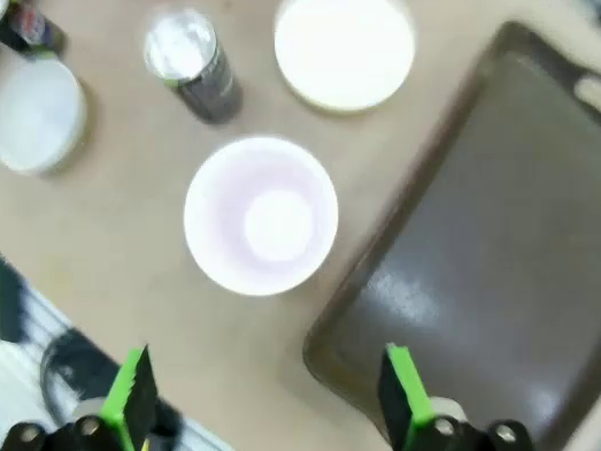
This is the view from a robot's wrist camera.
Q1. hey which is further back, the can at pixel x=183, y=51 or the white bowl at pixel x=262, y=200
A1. The white bowl

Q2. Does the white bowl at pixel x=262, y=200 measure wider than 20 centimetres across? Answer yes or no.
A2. No

